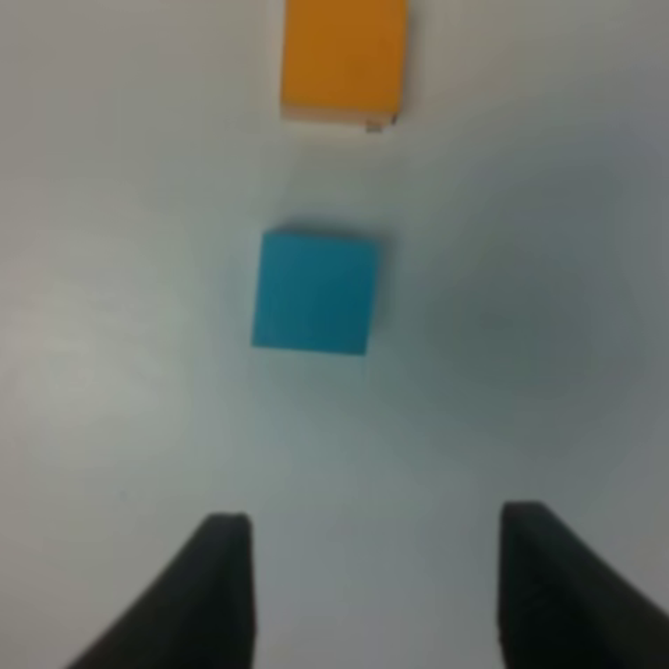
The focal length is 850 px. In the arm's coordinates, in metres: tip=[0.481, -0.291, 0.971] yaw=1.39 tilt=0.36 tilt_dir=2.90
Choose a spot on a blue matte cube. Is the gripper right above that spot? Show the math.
Blue matte cube: pixel (315, 279)
Going straight down, the gripper lands at: (314, 391)
Gap right in the image: about -0.001 m
Gap up in the image: about 0.044 m
Image right, in the arm's axes = (cos(yaw), sin(yaw)) = (cos(1.39), sin(1.39)) = (0.180, 0.984)
Image up, in the arm's axes = (-sin(yaw), cos(yaw)) = (-0.984, 0.180)
Move = gap right * image right + gap up * image up = -0.001 * (0.180, 0.984) + 0.044 * (-0.984, 0.180) = (-0.043, 0.007) m
New position = tip + move = (0.481, -0.291) + (-0.043, 0.007) = (0.438, -0.284) m
Length of the move = sqrt((-0.043)^2 + 0.007^2) = 0.044 m
Lined up (within 0.02 m)? 0.044 >= 0.02, so no
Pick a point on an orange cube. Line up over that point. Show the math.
Orange cube: pixel (343, 48)
Going straight down, the gripper lands at: (314, 391)
Gap right in the image: about 0.008 m
Gap up in the image: about 0.121 m
Image right, in the arm's axes = (cos(yaw), sin(yaw)) = (cos(1.39), sin(1.39)) = (0.180, 0.984)
Image up, in the arm's axes = (-sin(yaw), cos(yaw)) = (-0.984, 0.180)
Move = gap right * image right + gap up * image up = 0.008 * (0.180, 0.984) + 0.121 * (-0.984, 0.180) = (-0.118, 0.030) m
New position = tip + move = (0.481, -0.291) + (-0.118, 0.030) = (0.363, -0.261) m
Length of the move = sqrt((-0.118)^2 + 0.030^2) = 0.122 m
Lined up already (within 0.02 m)? 0.122 >= 0.02, so no
